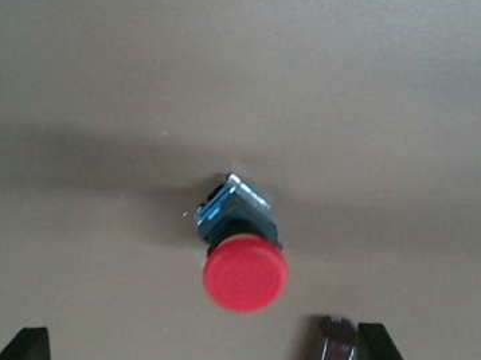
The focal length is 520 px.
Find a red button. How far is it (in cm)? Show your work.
Pixel: (245, 274)
Opposite edges: (203, 274), (286, 274)
Apparent size = 286 − 203 = 83 px
True size ≈ 3.7 cm
Distance = focal length × true size ÷ apparent size = 520 × 3.7 ÷ 83 = 23.2 cm
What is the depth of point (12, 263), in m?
0.301
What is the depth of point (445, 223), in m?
0.316
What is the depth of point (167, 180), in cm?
29.2
